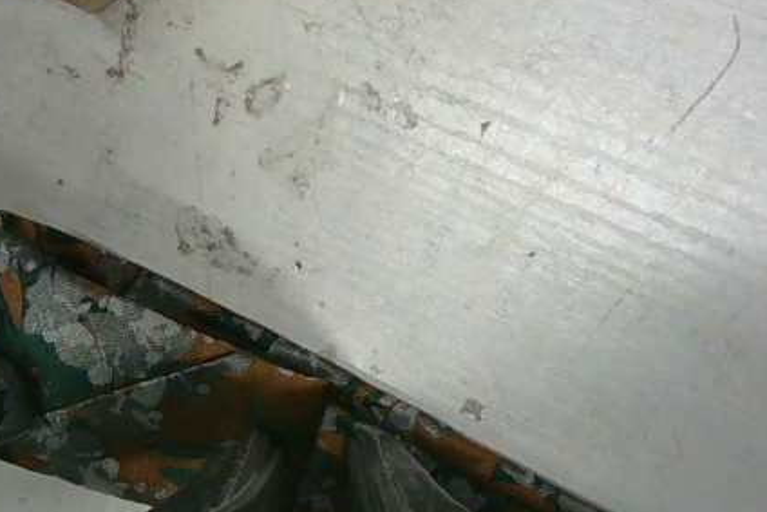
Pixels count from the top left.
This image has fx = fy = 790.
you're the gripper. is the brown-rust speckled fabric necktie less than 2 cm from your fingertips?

no

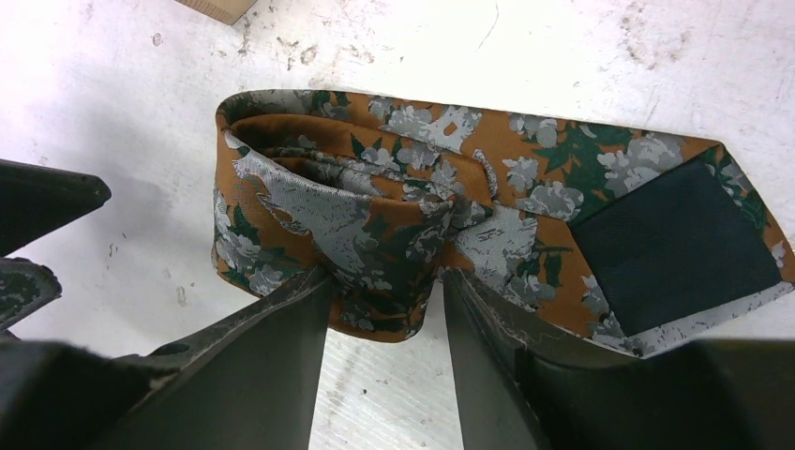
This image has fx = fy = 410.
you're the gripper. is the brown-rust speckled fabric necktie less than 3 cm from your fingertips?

no

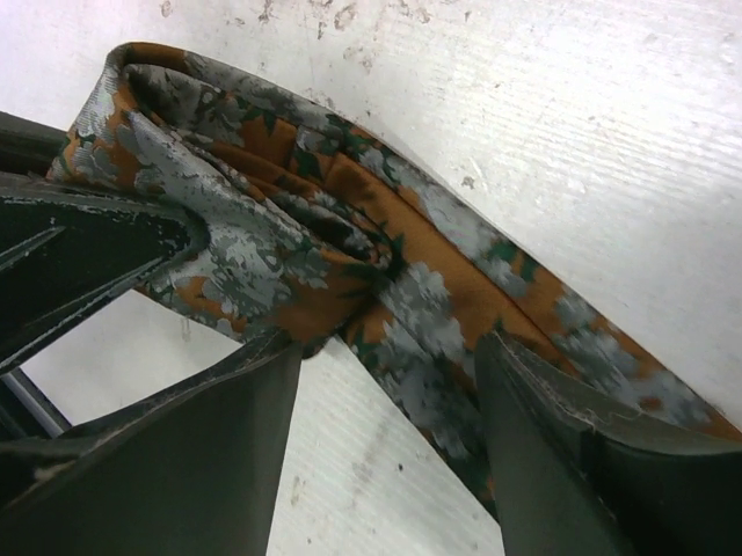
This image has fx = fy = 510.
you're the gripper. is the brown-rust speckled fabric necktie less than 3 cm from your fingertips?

no

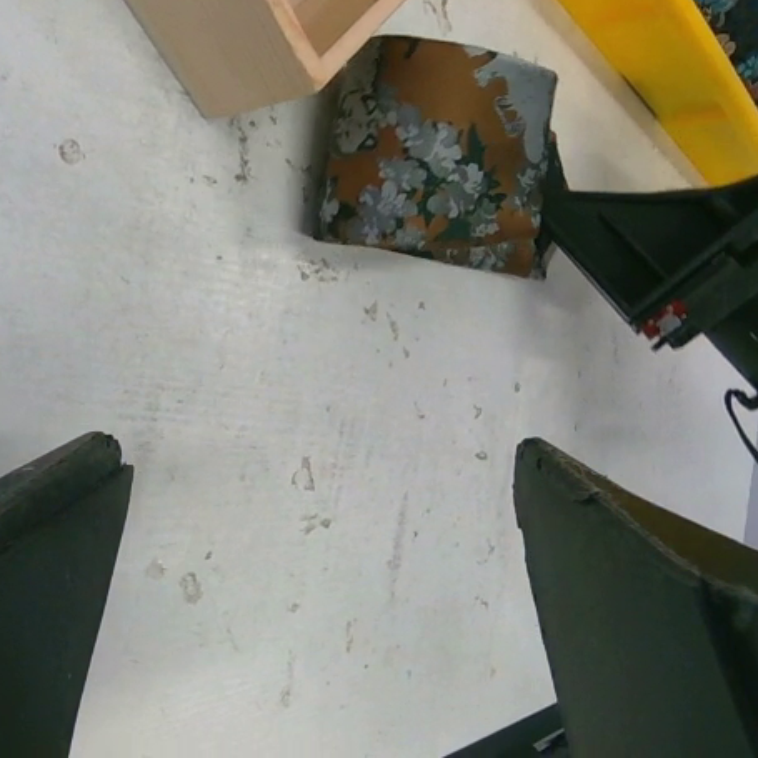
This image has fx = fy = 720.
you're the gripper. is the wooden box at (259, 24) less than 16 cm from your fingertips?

yes

